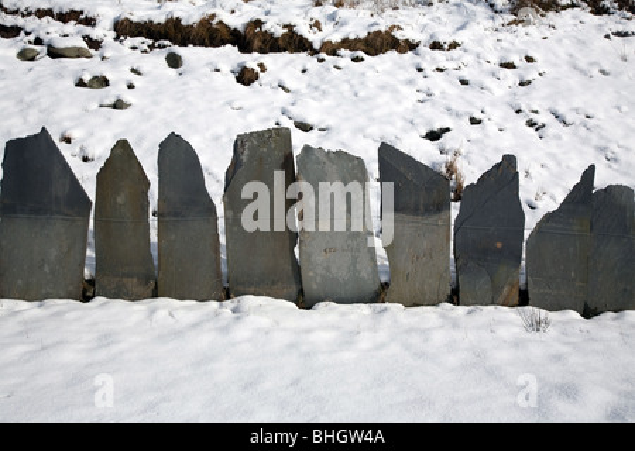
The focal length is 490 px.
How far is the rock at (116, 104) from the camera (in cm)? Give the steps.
Edges: (99, 104), (128, 107)
Real size ≈ 31.2 cm
Size in pixels = √((128 - 99)² + (107 - 104)²) = 29 px
Depth = focal length · real size / size in pixels = 490 · 31.2 / 29 = 527.2 cm
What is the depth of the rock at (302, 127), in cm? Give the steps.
Edges: (293, 122), (313, 129)
Real size ≈ 23.6 cm
Size in pixels = √((313 - 293)² + (129 - 122)²) = 21 px
Depth = focal length · real size / size in pixels = 490 · 23.6 / 21 = 550.7 cm
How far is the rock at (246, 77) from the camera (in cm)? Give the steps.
Edges: (235, 76), (259, 76)
Real size ≈ 28.9 cm
Size in pixels = 259 - 235 = 24 px
Depth = focal length · real size / size in pixels = 490 · 28.9 / 24 = 590.0 cm
